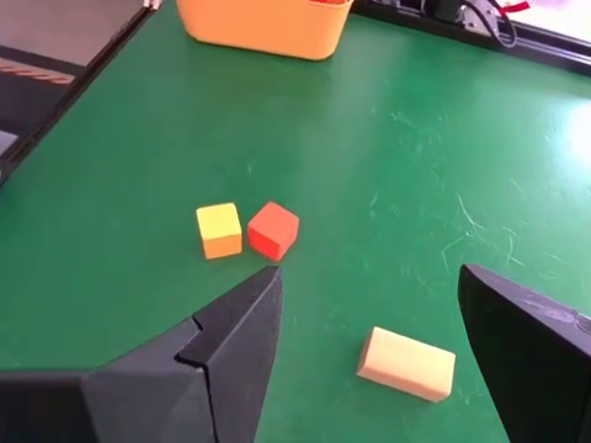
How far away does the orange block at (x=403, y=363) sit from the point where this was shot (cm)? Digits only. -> 26.9
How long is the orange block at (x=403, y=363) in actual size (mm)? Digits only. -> 63
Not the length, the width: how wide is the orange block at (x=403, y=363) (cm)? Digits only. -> 3.4
